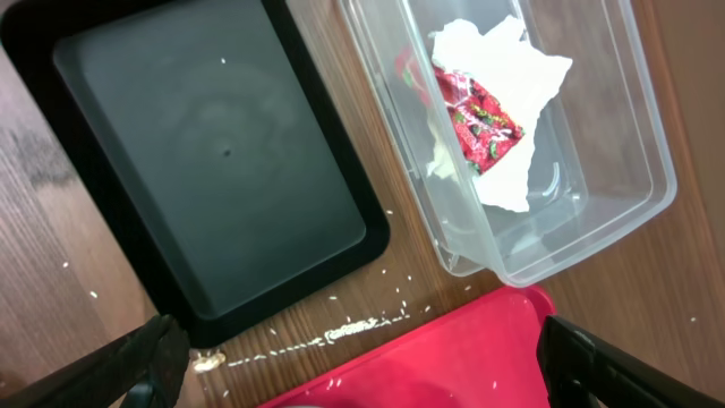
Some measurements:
1. Someone sharing the camera's viewpoint is told to glance toward the black tray seen at (x=175, y=84). With 12 o'clock straight ahead, should they glance nearer 9 o'clock or 3 o'clock?
9 o'clock
2. After a pan to centre the white napkin seen at (x=519, y=74) that goes twice as far as needed, on which side of centre does the white napkin seen at (x=519, y=74) end up, right or left?
left
